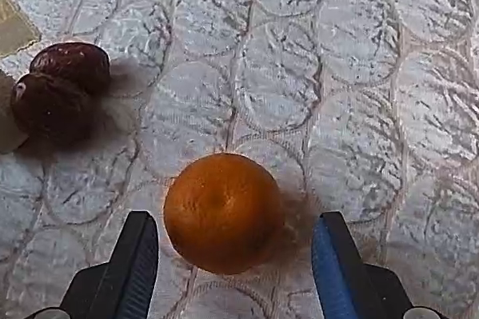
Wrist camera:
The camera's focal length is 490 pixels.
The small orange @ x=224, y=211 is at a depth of 12 cm.
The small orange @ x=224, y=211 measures 3 cm across.
